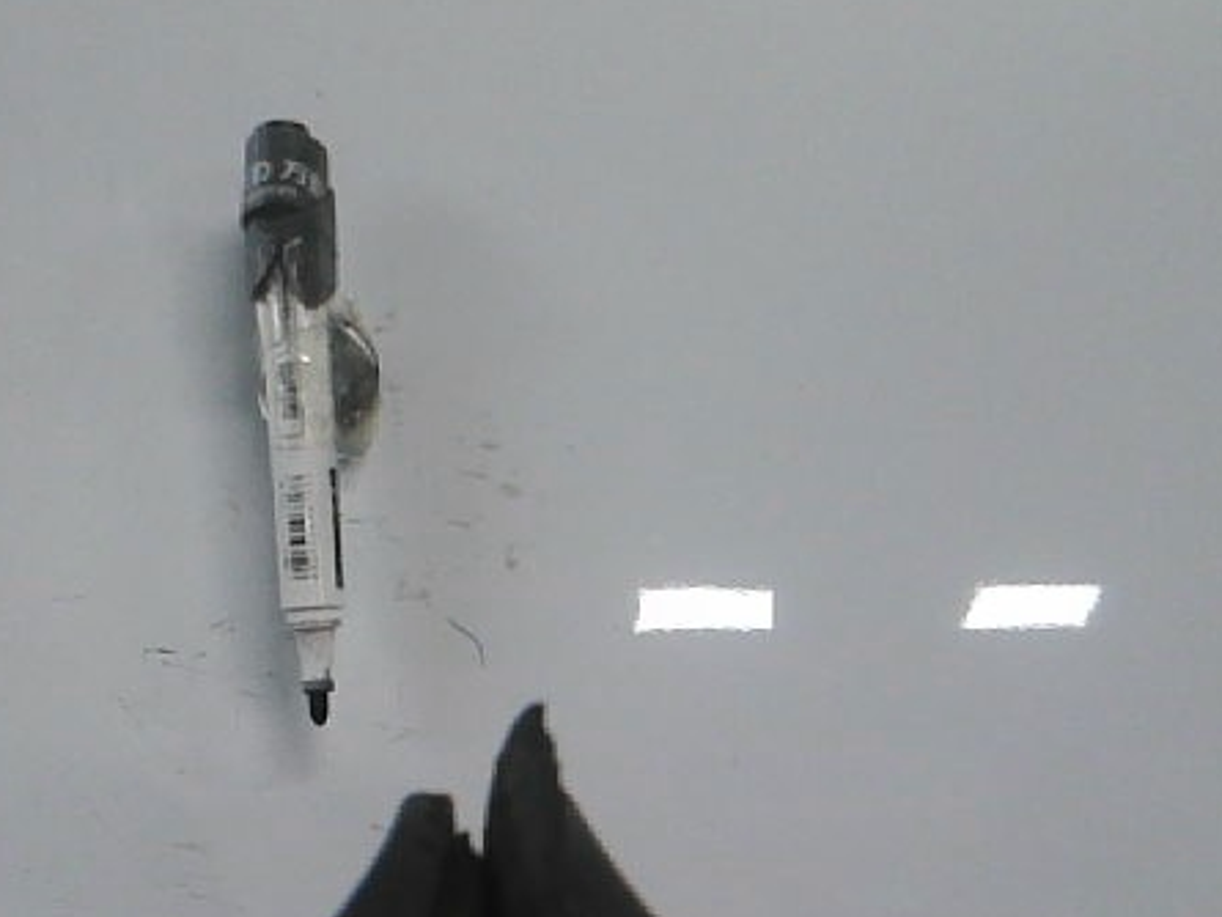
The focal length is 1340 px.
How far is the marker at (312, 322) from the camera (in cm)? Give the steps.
Physical span: about 11.5 cm
Edge pixels: (292, 122), (343, 622)
Span in the image = sqrt((343 - 292)^2 + (622 - 122)^2) = 503 px
Depth = focal length * physical span / span in the image = 1340 * 11.5 / 503 = 30.6 cm
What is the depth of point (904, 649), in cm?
31.9
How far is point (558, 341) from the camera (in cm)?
32.9
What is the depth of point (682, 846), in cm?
31.8
